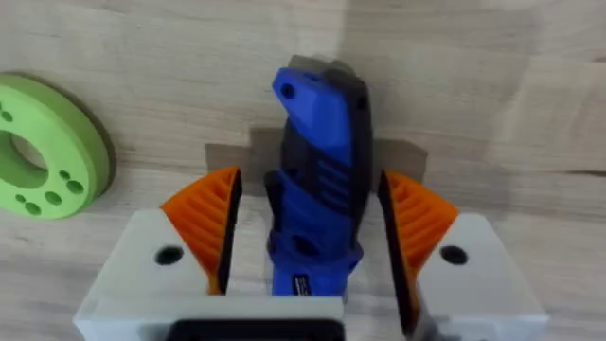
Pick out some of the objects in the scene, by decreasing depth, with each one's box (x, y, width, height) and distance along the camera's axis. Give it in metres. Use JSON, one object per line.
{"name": "green plastic ring", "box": [0, 75, 110, 144], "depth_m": 0.196}
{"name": "blue utility knife", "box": [264, 68, 108, 228], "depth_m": 0.169}

